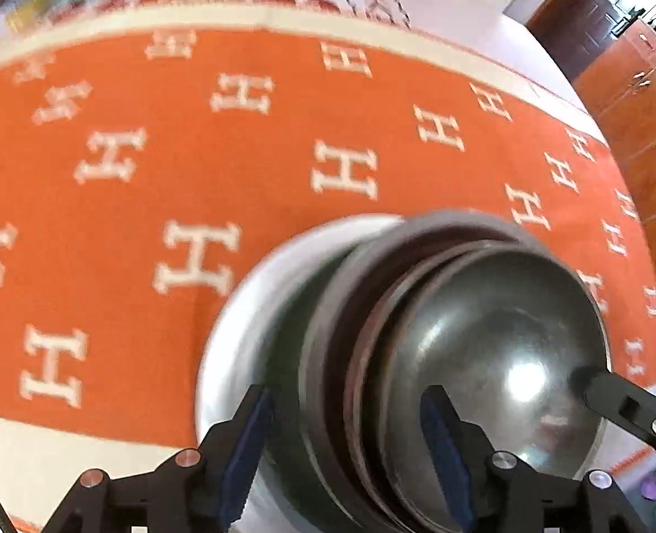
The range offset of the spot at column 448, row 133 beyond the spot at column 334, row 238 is 91mm.
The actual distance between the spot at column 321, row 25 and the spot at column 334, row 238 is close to 288mm.
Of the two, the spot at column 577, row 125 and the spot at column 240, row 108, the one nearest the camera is the spot at column 240, row 108.
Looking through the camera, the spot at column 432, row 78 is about 318mm away.
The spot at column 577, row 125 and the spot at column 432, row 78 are 279mm apart.
